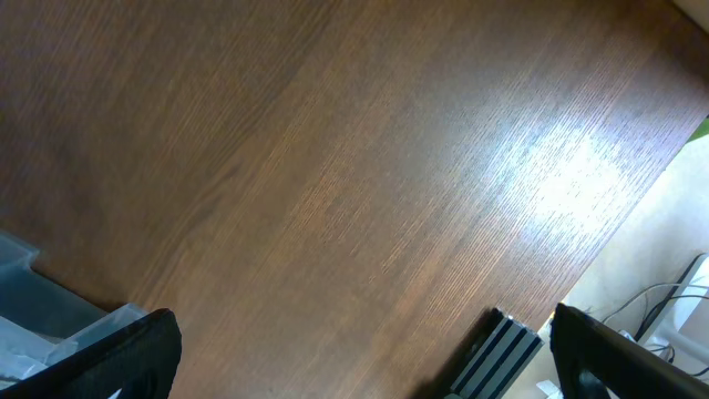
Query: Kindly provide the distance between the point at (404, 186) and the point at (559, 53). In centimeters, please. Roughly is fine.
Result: 21 centimeters
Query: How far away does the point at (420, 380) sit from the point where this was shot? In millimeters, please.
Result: 421 millimeters
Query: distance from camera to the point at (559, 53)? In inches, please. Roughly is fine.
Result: 14 inches
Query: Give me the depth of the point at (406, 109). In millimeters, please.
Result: 365 millimeters
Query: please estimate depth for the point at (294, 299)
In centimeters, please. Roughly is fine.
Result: 40 centimeters
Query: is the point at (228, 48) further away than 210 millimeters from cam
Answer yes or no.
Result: yes
